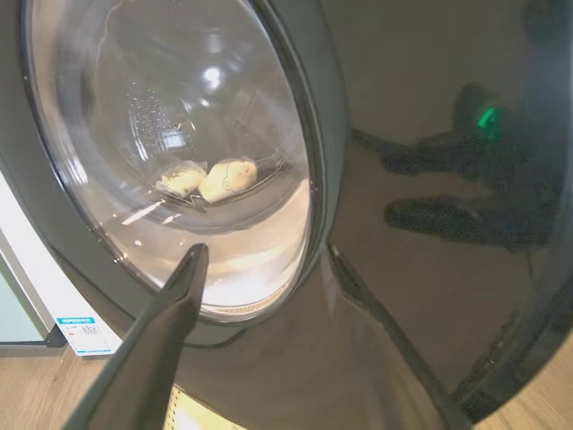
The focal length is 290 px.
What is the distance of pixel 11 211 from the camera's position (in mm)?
367

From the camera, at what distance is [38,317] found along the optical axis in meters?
0.491

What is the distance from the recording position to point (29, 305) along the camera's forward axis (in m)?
0.470

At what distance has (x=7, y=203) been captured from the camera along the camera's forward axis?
0.361m

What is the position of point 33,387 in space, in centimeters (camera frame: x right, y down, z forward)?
(-51.4, 35.2, 54.0)

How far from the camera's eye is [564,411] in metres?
0.549

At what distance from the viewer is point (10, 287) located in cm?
43.9

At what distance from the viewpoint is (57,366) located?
1.902ft

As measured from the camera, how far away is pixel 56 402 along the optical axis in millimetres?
521

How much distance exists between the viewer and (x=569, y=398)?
0.571m
